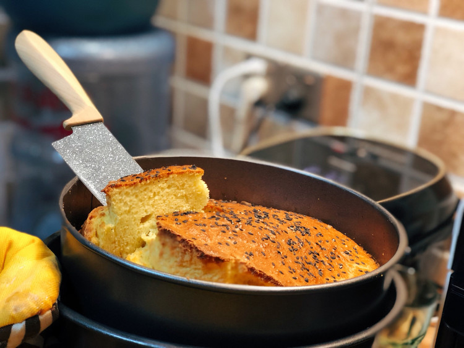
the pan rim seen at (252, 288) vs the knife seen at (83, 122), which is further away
the knife
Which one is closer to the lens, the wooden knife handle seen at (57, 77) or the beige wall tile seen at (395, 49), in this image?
the wooden knife handle
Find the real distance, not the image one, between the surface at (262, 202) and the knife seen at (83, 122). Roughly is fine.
17 centimeters
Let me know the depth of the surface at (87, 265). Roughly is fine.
60 centimeters
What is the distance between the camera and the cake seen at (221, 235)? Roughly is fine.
62 centimeters
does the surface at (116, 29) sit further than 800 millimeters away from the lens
yes
